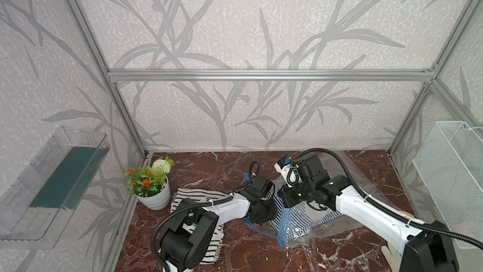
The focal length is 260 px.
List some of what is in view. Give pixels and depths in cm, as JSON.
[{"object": "white wire basket", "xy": [476, 196], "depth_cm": 65.6}]
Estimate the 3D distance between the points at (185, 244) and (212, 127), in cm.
73.1
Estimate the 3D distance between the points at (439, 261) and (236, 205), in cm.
45.3
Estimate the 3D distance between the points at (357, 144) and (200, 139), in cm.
75.3
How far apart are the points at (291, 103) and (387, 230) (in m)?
0.709
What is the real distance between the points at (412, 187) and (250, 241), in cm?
75.6
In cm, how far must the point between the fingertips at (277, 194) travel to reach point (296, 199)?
11.6
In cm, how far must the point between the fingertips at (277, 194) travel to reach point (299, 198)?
13.4
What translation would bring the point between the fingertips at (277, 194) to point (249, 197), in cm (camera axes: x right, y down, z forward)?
-8.9, -0.1, -11.6
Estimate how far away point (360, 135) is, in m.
1.221
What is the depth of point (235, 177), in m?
1.137
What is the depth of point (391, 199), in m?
1.061
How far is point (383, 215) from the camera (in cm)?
52.7
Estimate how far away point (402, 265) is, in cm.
48.7
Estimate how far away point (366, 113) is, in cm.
112.5
